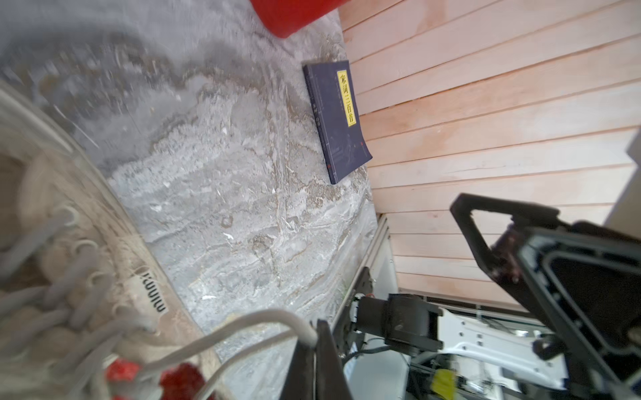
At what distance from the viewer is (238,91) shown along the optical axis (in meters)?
0.238

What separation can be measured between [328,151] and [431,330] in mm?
330

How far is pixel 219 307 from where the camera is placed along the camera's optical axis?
0.212 m

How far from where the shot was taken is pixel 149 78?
169mm

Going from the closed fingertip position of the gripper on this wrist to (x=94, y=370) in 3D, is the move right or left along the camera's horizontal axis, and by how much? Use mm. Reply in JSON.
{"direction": "left", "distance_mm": 81}

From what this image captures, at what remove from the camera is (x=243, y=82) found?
0.798ft

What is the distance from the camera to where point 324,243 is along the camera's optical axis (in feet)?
1.235

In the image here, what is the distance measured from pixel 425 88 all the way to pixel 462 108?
9.0 cm

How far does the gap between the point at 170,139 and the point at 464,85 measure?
556 mm

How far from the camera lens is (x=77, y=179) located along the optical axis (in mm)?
104

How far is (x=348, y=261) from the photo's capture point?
0.456 meters

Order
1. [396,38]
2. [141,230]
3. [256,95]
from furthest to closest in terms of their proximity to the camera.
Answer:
1. [396,38]
2. [256,95]
3. [141,230]

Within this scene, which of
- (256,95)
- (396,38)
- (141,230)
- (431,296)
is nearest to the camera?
(141,230)

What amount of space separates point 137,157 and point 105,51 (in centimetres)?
6.6

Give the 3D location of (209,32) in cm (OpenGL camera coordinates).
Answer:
(-9.9, 15.2, -21.1)

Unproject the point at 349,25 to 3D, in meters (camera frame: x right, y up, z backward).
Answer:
(0.081, 0.385, -0.514)

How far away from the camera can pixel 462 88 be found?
47.8 cm

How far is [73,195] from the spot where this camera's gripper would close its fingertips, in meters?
0.122

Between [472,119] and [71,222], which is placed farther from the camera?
[472,119]

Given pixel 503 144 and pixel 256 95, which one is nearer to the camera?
pixel 256 95

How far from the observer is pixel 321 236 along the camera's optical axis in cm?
37.2

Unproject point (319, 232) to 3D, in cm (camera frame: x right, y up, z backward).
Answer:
(0.9, -4.3, -36.7)

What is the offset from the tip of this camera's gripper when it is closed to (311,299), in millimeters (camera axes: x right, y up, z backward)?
(-4, -85, -247)

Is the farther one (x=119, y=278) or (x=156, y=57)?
(x=156, y=57)

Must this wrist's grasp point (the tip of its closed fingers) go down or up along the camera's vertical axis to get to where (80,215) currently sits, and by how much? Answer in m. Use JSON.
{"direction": "up", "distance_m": 0.046}

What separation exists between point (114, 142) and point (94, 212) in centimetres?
6.7

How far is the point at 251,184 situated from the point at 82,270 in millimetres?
164
